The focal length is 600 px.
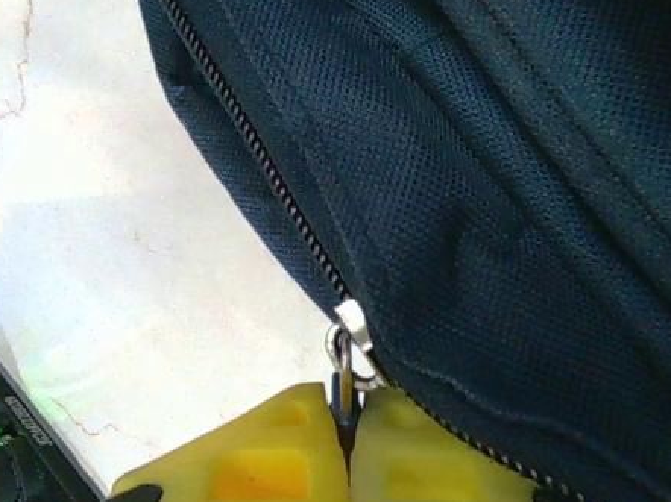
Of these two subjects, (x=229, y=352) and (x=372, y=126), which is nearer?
(x=372, y=126)

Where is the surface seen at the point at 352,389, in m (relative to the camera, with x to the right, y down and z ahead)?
(0.002, 0.019, 0.086)

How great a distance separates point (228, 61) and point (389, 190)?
3.3 centimetres

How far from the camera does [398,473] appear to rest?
72mm

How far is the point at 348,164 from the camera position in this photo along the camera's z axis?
0.274 feet

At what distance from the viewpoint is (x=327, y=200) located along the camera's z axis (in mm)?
83

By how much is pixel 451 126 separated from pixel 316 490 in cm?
5.4

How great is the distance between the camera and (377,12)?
0.097m

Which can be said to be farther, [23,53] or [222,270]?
[23,53]

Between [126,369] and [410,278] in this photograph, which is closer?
[410,278]

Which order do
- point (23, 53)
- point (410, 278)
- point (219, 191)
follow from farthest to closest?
point (23, 53), point (219, 191), point (410, 278)

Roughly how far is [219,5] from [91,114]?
0.618ft

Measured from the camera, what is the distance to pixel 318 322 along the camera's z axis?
196 mm

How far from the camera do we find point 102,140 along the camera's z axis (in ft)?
0.834

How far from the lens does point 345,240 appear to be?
0.081m

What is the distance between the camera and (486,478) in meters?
0.069

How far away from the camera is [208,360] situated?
233 millimetres

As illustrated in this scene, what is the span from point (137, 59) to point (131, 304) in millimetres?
103

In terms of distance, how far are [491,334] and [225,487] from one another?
37 mm

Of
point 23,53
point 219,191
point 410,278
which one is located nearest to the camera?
point 410,278

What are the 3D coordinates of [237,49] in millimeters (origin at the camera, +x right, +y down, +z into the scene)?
(-15, -31, 90)

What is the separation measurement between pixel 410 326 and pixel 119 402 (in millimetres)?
235

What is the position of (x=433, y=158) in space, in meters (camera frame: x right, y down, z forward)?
(0.014, -0.013, 0.084)
